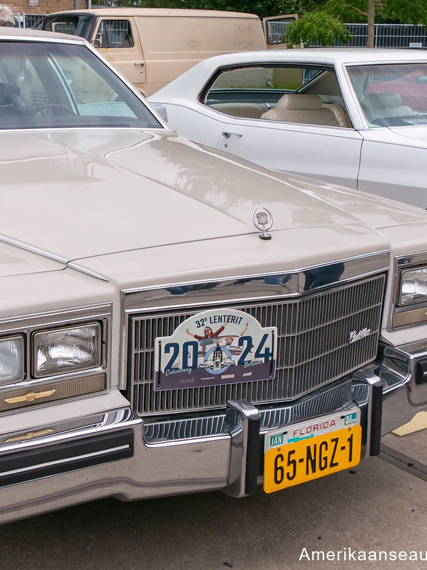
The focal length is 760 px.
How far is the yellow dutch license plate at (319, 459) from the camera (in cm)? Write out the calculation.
Endpoints: (264, 472), (360, 443)
Physical span: about 30.0 cm
Span in pixels = sqrt((360 - 264)^2 + (472 - 443)^2) = 100 px
Depth = focal length * physical span / span in pixels = 760 * 30.0 / 100 = 228.0 cm
